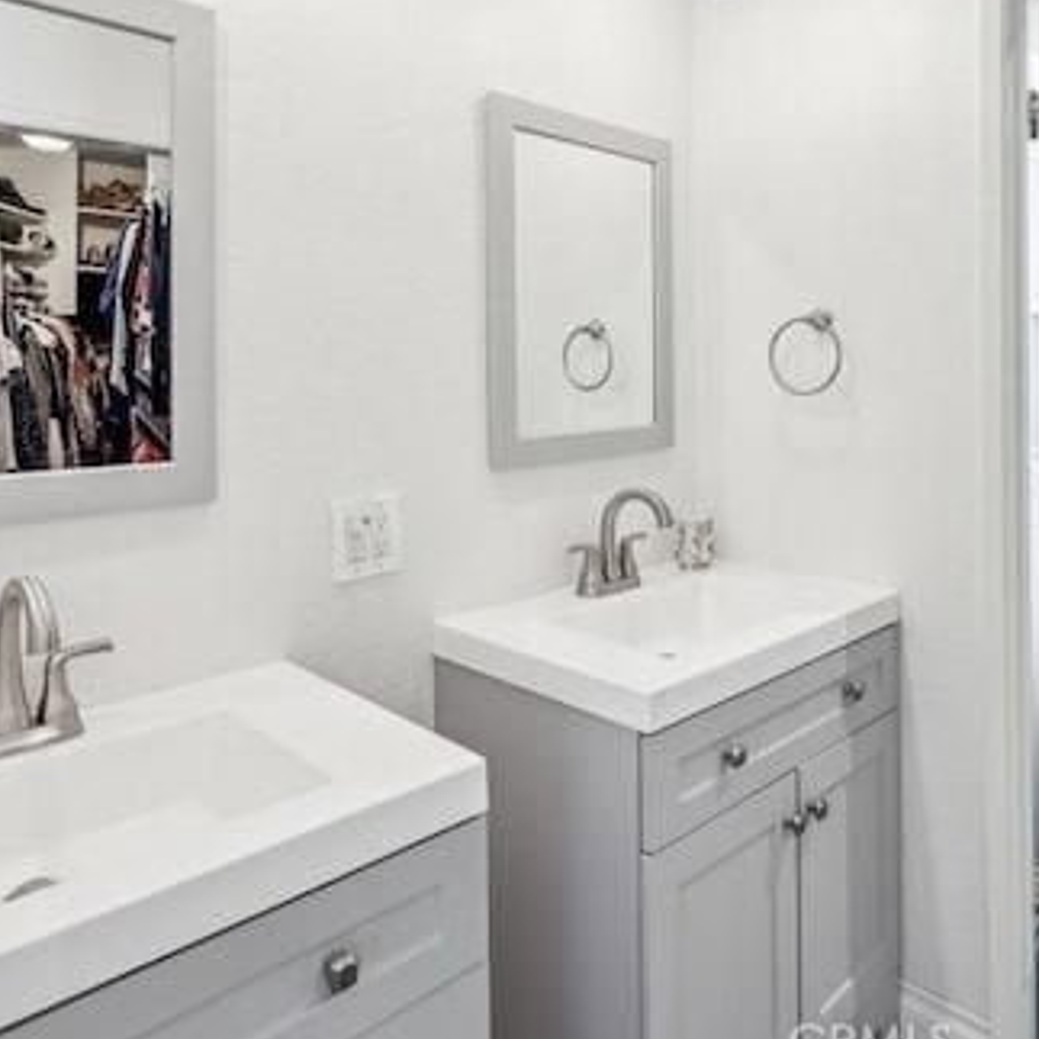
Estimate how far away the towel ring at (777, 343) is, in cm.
188.1
